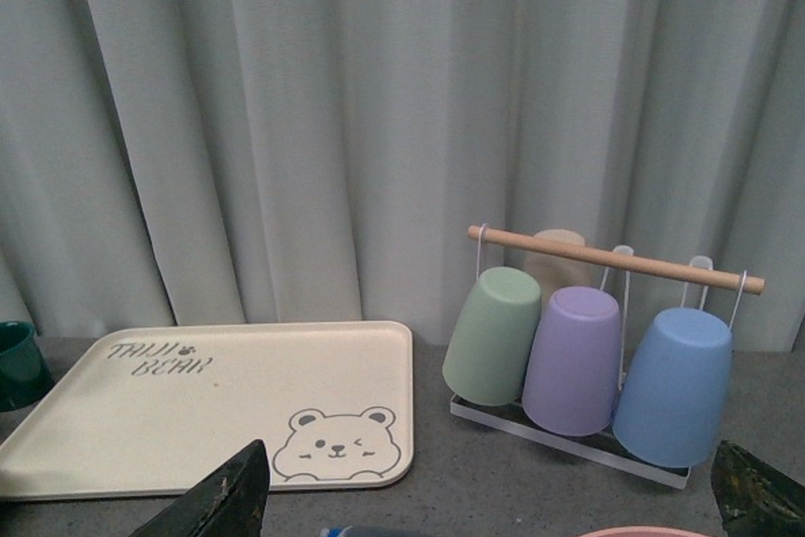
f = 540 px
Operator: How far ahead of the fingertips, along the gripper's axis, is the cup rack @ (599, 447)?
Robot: 29.0 centimetres
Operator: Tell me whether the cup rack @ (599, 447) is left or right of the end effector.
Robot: right
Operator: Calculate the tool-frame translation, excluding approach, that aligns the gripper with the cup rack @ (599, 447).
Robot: right by 13.7 centimetres, then down by 26.0 centimetres
